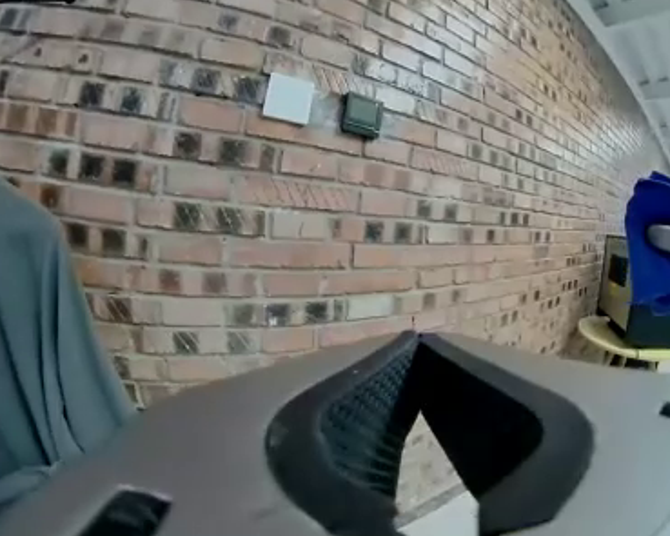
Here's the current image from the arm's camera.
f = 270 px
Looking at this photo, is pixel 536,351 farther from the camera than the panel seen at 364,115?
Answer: yep
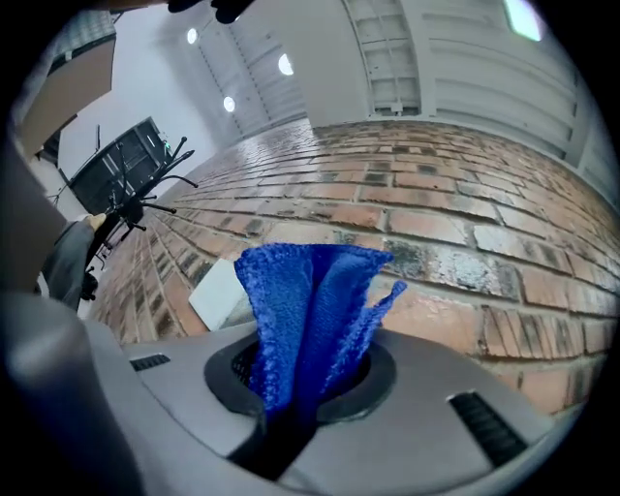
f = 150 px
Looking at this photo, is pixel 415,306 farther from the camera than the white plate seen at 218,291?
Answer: nope
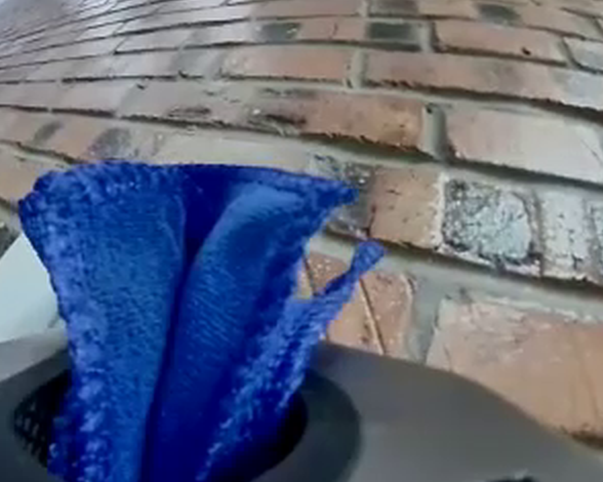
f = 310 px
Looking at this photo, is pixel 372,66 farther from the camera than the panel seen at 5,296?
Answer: yep
